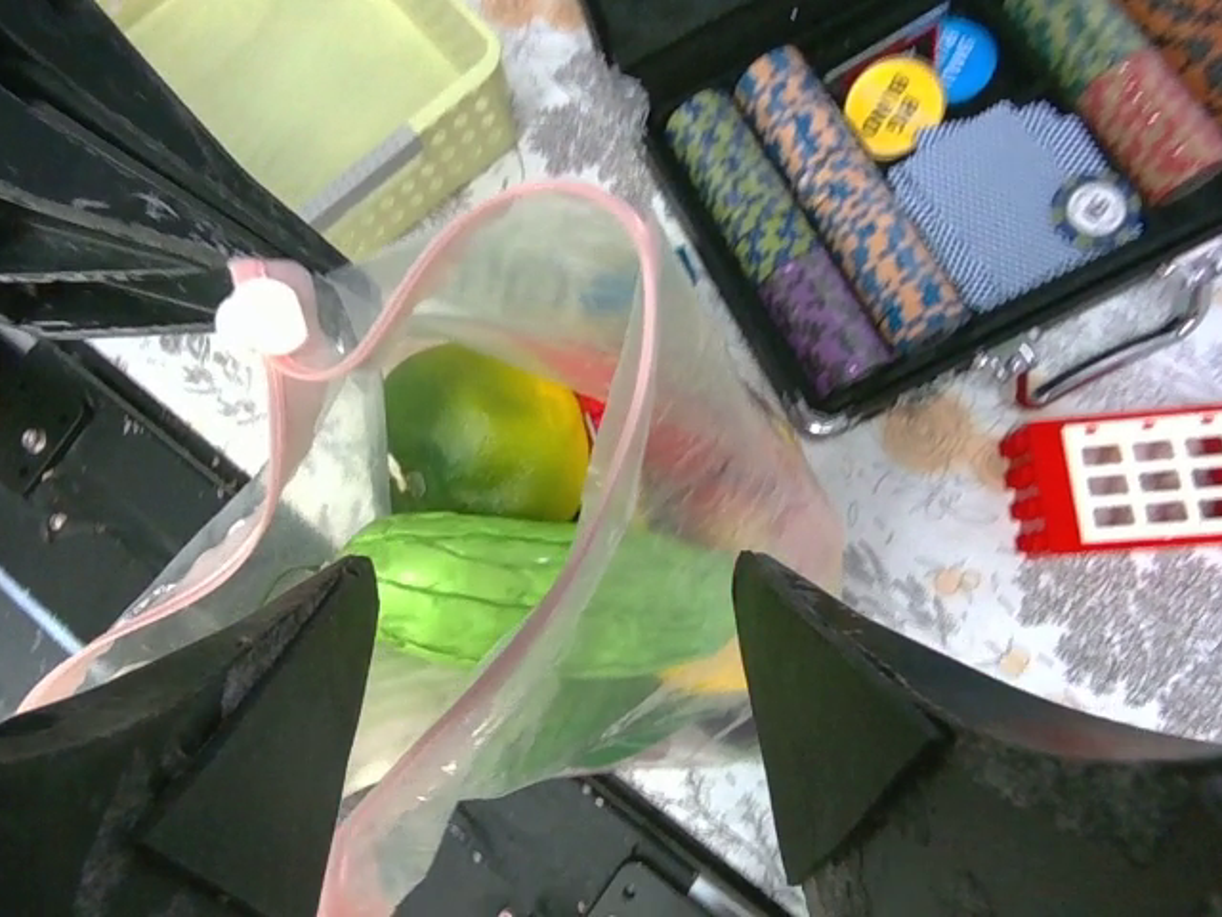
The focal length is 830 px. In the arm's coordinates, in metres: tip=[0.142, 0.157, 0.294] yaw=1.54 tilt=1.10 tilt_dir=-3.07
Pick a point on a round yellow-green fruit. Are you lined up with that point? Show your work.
Round yellow-green fruit: pixel (485, 421)
Where the gripper would land if lowered vertically: (663, 619)
Error right in the image ≈ -0.037 m
Error up in the image ≈ 0.051 m
Image right, in the arm's axes = (cos(yaw), sin(yaw)) = (cos(1.54), sin(1.54)) = (0.031, 1.000)
Image up, in the arm's axes = (-sin(yaw), cos(yaw)) = (-1.000, 0.031)
Move = error right × image right + error up × image up = -0.037 × (0.031, 1.000) + 0.051 × (-1.000, 0.031) = (-0.052, -0.035) m
Target = tip + move = (0.142, 0.157) + (-0.052, -0.035) = (0.090, 0.122) m
Distance to move = √((-0.052)² + (-0.035)²) = 0.063 m
Lined up (within 0.02 m)? 0.063 ≥ 0.02, so no
